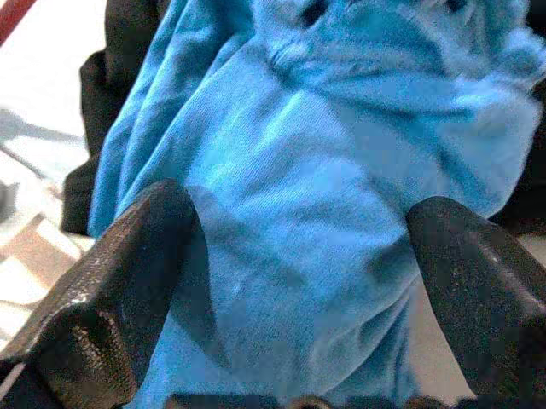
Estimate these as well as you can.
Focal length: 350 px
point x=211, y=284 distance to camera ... 9 cm.
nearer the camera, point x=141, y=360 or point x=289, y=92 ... Point x=141, y=360.
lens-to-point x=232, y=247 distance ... 9 cm.
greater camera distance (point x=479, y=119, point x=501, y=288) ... Point x=479, y=119.
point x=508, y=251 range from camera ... 7 cm.
